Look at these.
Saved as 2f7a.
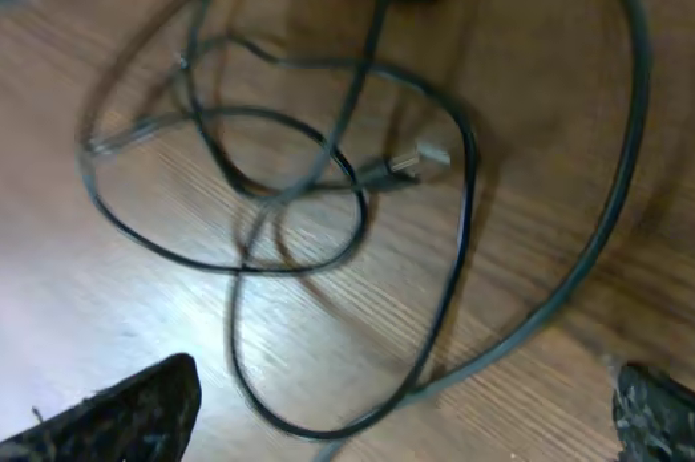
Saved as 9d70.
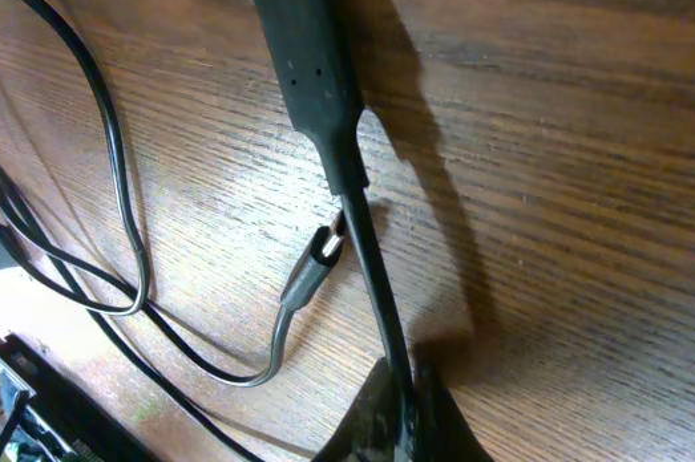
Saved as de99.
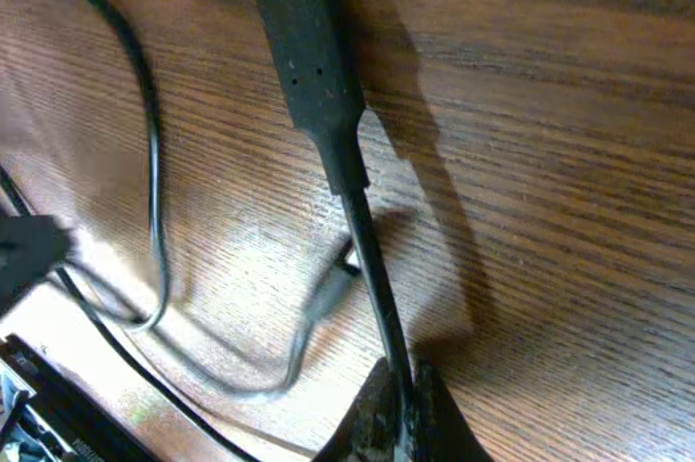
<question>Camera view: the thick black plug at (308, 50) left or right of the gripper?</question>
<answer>left</answer>
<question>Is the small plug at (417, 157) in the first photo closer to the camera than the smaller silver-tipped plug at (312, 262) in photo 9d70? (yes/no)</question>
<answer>No</answer>
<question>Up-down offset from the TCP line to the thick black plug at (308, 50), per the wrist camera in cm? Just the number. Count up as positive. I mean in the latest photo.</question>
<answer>6.8</answer>
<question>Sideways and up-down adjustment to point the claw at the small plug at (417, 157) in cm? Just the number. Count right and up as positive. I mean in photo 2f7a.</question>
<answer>[0.2, 2.9]</answer>
